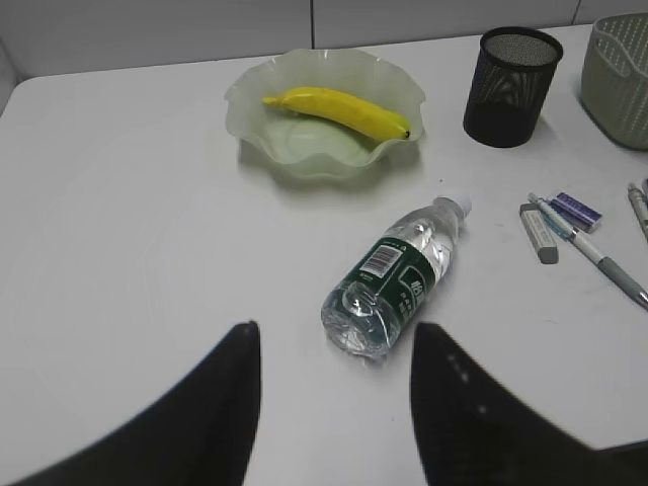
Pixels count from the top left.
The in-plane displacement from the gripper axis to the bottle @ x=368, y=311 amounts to 2.7 centimetres to the right and 10.8 centimetres down.
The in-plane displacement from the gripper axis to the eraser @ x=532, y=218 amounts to 19.0 centimetres to the right and 8.9 centimetres down.
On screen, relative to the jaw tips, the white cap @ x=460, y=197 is higher.
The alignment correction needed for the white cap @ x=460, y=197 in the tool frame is 11.7 centimetres to the right and 6.4 centimetres down.
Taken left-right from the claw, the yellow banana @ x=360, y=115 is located 3.3 centimetres to the right.
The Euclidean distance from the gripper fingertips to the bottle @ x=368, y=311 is 23.3 centimetres.
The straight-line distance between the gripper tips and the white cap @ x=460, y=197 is 35.5 centimetres.
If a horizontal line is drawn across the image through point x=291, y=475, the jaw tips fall above it.
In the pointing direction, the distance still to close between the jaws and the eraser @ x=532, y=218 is 34.4 centimetres.
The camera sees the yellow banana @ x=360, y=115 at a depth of 53.0 centimetres.
